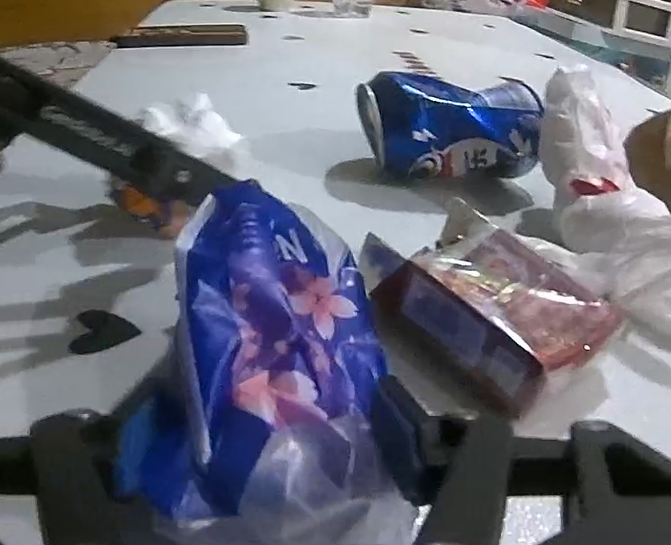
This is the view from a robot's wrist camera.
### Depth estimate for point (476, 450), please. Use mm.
I'd estimate 87 mm.

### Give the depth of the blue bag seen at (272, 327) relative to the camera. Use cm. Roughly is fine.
Estimated at 12 cm.

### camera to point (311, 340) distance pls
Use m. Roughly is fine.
About 0.12 m from the camera.

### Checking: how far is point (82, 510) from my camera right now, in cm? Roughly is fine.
6 cm.

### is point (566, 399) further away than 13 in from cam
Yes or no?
No.

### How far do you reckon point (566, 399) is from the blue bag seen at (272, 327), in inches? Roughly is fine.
Approximately 5 in.

